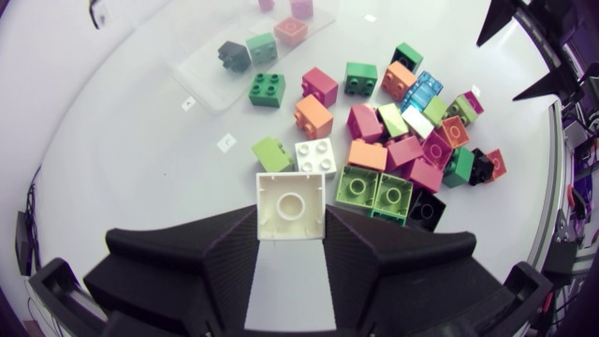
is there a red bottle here no
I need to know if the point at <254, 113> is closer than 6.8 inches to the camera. no
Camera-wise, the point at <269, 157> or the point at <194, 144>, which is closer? the point at <269, 157>
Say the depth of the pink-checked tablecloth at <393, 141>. no pink-checked tablecloth in view
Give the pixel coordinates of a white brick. <291, 201>
